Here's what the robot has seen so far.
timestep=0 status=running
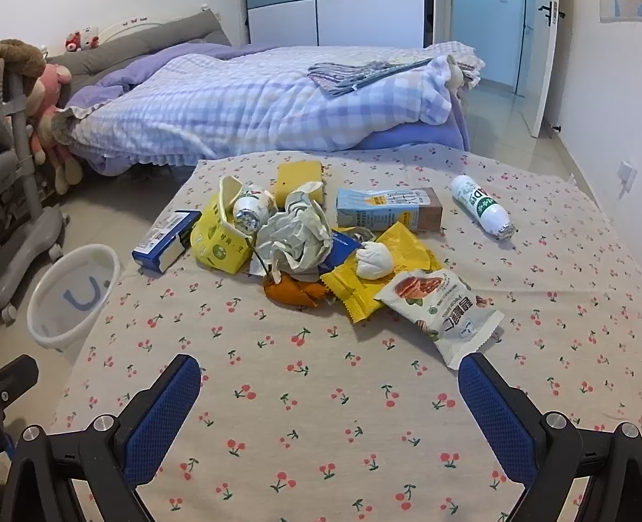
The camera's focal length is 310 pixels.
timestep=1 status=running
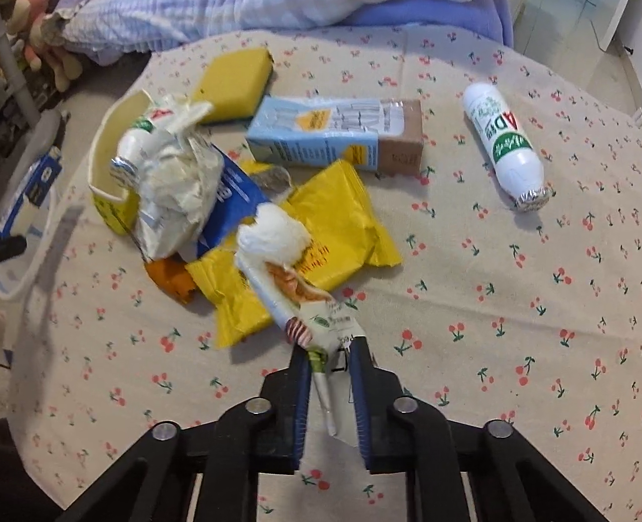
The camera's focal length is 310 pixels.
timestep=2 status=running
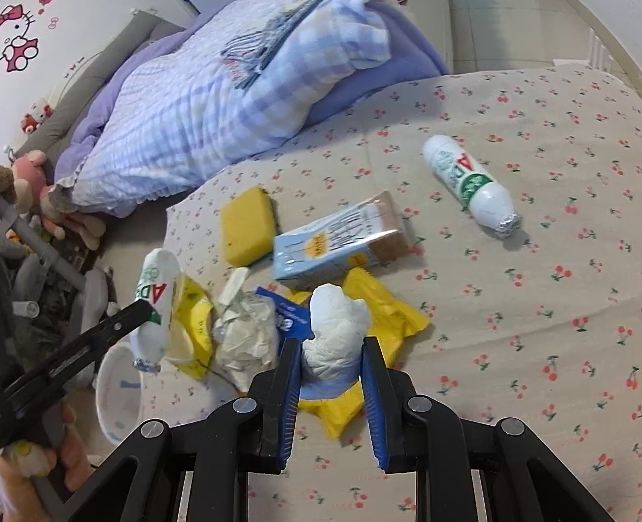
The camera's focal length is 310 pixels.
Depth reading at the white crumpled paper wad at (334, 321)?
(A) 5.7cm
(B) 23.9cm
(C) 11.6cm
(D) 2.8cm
C
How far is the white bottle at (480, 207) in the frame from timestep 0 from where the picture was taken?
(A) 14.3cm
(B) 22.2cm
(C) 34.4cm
C
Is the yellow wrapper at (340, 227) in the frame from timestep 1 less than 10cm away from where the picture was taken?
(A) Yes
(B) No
B
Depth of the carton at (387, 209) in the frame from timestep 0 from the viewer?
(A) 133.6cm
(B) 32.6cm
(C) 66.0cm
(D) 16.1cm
B
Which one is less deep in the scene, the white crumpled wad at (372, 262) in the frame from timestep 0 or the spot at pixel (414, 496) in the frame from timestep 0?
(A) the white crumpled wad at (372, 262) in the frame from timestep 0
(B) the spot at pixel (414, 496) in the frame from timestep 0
B
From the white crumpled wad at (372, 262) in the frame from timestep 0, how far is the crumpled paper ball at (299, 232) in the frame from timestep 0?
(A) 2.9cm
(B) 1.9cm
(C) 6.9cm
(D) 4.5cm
C
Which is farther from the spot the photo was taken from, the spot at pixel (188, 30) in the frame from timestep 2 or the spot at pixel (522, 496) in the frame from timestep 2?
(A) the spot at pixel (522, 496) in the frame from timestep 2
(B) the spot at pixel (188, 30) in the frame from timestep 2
B
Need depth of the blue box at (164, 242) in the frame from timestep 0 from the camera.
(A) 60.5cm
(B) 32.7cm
B
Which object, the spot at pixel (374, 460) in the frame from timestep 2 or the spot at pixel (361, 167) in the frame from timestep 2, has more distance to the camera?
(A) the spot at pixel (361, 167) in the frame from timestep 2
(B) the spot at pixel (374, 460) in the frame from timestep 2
A
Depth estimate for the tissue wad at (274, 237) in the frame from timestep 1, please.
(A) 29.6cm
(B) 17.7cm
B
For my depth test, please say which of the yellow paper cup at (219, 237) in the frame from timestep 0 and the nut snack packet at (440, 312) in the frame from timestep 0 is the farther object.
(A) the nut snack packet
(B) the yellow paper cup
B
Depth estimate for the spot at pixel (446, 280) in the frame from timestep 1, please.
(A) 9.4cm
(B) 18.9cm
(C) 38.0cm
B
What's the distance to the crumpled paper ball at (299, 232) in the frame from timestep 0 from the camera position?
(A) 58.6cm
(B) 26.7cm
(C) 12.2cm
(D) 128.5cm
B
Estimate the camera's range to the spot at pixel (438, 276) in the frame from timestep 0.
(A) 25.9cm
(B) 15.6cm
A
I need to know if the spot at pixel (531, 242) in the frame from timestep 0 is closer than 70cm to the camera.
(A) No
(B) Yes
B
